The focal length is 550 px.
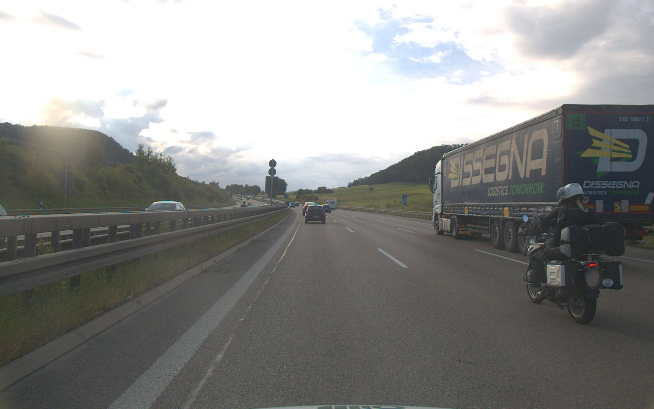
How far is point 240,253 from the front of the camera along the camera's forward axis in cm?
1717

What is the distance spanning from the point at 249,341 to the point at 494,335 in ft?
9.56

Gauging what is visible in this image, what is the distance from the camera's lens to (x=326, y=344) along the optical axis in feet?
20.0

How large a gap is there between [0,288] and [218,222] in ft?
48.5

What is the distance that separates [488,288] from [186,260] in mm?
6820

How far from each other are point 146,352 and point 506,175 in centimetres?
1535

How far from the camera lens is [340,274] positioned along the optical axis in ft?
40.5

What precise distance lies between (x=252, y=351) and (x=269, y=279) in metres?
5.55

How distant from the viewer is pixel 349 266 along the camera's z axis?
14.0 m

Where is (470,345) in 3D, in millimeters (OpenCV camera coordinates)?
(1533, 1530, 6120)

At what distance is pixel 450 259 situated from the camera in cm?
1598

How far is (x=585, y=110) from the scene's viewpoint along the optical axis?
526 inches

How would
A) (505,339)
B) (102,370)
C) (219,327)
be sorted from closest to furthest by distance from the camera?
(102,370) < (505,339) < (219,327)

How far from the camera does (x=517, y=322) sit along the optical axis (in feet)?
24.0

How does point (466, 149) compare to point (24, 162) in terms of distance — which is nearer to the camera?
point (466, 149)

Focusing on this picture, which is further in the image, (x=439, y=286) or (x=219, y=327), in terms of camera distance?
(x=439, y=286)

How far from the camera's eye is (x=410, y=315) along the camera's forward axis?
777 cm

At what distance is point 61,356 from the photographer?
17.5 ft

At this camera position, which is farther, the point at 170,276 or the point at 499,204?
the point at 499,204

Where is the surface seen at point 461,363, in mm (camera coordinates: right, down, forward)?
(1271, 1525, 5419)

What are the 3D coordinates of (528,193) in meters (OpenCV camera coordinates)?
(6.00, -0.23, 16.79)

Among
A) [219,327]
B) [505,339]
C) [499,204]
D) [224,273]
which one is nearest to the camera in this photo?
[505,339]

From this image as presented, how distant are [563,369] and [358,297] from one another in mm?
4476
